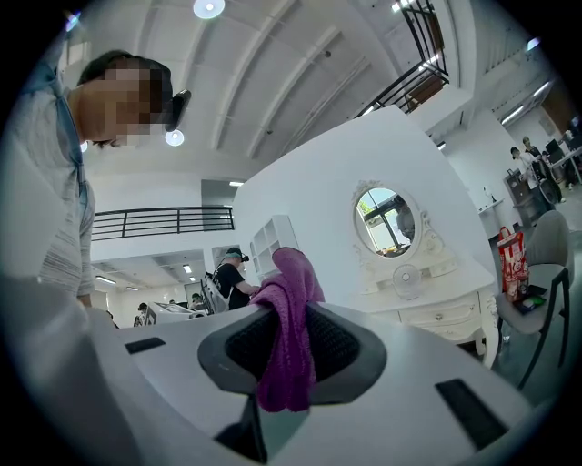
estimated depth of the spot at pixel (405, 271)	58.6 centimeters
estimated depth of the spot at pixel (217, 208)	389.1 centimeters
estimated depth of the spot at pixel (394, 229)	91.9 centimeters
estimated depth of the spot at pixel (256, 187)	258.9 centimeters
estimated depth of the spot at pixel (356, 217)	114.4 centimeters
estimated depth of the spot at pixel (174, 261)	321.8 centimeters
